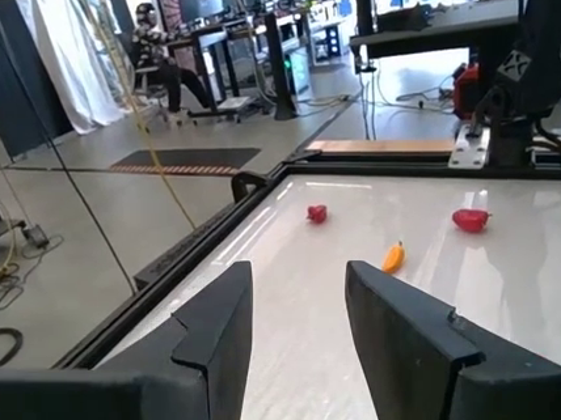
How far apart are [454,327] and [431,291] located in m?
0.424

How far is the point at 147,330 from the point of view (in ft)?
1.633

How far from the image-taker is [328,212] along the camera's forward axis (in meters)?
0.672

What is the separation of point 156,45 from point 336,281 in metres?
4.069

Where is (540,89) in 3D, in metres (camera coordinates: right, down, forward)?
(0.336, -0.156, 0.563)

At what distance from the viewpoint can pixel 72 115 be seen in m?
4.547

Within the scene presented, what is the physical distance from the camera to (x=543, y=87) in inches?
22.11

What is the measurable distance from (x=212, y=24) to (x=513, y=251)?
4114 millimetres

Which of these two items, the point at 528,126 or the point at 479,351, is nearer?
the point at 479,351

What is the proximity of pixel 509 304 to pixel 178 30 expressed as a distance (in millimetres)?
4175

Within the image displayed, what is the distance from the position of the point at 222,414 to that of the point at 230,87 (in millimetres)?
4872

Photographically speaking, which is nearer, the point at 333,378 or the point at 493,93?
the point at 333,378

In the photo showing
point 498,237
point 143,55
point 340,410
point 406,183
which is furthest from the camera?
point 143,55

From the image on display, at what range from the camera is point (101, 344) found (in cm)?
47.4

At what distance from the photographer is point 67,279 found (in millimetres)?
2130

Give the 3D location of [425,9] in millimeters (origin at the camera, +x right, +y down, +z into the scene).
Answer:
(457, -635, 1364)

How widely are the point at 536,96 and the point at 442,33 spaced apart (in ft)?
2.416

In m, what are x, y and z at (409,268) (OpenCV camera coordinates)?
(0.152, 0.070, 0.510)

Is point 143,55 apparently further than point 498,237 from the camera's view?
Yes

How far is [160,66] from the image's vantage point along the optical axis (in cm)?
410.1

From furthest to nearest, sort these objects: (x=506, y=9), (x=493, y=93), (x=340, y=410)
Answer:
(x=506, y=9) → (x=493, y=93) → (x=340, y=410)

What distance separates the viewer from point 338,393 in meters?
0.372

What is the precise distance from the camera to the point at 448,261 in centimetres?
51.0
